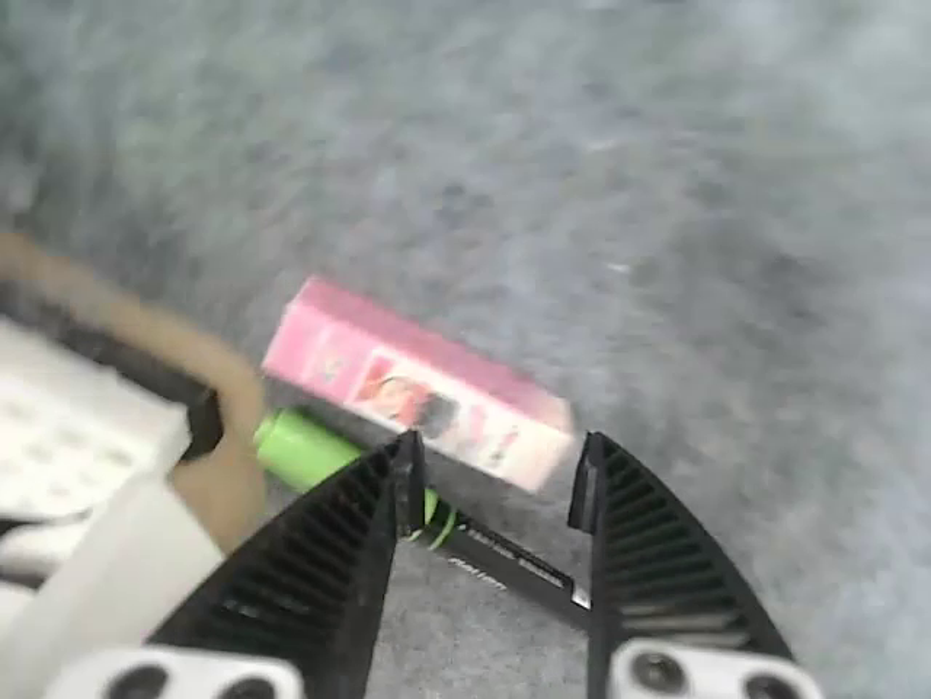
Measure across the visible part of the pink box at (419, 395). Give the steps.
True size: about 2.0 cm
Opposite edges: (404, 428), (445, 339)
Size in pixels = sqrt((445 - 404)^2 + (428 - 339)^2) = 98 px
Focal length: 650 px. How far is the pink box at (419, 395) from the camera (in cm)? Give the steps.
Depth = focal length * true size / size in pixels = 650 * 2.0 / 98 = 13.3 cm
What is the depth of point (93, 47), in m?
0.11
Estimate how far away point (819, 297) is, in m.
0.13
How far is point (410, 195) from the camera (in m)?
0.12
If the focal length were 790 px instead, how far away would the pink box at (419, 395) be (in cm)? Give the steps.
Depth = focal length * true size / size in pixels = 790 * 2.0 / 98 = 16.1 cm
